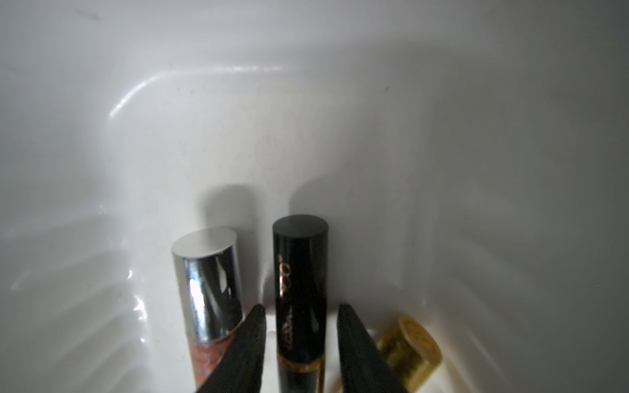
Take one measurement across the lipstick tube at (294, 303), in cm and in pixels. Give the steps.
True size ≈ 1.9 cm
Opposite edges: (276, 303), (326, 303)
Size in pixels = 326 − 276 = 50 px
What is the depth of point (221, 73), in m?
0.07
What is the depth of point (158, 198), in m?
0.09
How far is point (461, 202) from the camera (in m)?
0.08
